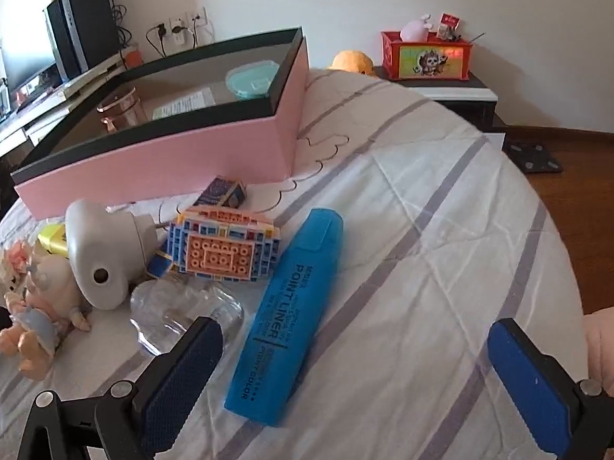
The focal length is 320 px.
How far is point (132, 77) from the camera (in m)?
0.332
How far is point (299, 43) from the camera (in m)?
0.285
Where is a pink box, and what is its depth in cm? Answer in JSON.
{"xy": [253, 150], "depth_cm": 18.6}
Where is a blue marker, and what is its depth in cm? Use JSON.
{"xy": [294, 302], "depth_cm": 12.5}
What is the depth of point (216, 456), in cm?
9.1
